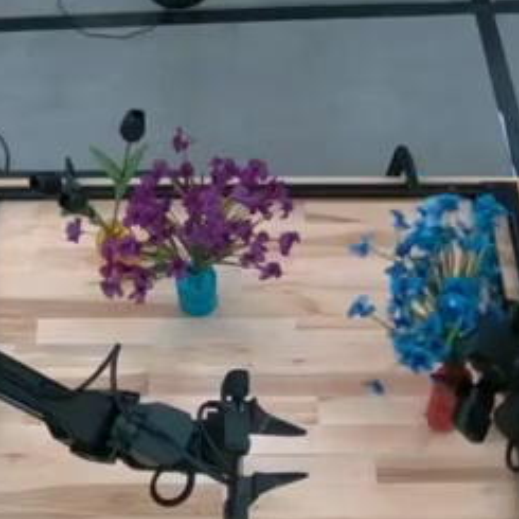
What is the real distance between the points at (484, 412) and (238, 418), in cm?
29.2
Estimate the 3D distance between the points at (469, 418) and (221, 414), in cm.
28.6
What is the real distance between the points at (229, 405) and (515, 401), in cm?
29.6
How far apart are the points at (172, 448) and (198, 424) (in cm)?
9.0
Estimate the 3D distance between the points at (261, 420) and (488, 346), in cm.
27.2
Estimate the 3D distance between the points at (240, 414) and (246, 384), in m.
0.073
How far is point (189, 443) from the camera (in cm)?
76.4
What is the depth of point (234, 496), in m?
0.743
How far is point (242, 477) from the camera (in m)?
0.762
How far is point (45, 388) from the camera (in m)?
0.727
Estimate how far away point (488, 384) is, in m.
0.803
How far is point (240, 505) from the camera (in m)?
0.738
